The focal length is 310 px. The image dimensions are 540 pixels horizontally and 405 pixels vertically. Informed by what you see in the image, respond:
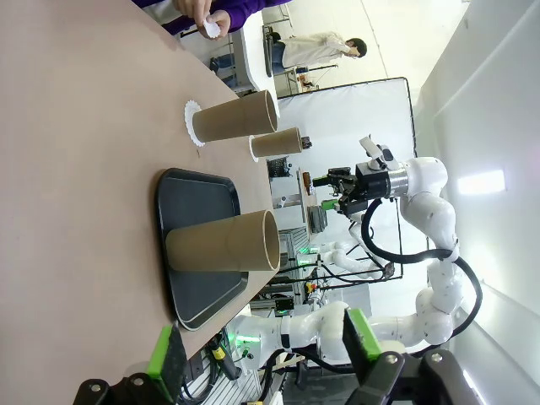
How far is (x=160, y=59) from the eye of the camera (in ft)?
1.576

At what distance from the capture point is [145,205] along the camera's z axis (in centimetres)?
40.6

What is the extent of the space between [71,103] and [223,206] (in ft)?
1.462

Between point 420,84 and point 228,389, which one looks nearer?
point 228,389

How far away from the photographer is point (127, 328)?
12.78 inches

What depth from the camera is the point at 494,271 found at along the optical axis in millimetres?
2250

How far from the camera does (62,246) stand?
0.253 m

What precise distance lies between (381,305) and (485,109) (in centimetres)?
246.6

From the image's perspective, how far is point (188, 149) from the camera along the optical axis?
1.840 feet

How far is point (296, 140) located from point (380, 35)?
11.696 feet

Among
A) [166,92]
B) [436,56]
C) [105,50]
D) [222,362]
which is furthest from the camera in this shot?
[436,56]

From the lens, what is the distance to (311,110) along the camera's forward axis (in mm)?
3514

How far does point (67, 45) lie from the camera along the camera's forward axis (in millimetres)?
265

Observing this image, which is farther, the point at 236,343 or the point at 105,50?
the point at 236,343

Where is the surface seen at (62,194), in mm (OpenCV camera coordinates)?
(-203, -15, 261)

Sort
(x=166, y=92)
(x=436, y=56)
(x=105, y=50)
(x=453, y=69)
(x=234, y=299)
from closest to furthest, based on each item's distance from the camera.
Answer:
(x=105, y=50)
(x=166, y=92)
(x=234, y=299)
(x=453, y=69)
(x=436, y=56)

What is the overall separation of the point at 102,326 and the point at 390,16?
4.494m

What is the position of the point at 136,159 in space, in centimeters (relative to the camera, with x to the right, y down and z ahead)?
(-17.7, -6.8, 39.5)

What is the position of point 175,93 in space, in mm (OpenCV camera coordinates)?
(-166, -217, 531)

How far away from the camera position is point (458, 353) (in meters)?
2.823

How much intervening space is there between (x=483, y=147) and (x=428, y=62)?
1625mm

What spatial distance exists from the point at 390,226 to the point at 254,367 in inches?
113.70

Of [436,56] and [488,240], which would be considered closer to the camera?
[488,240]
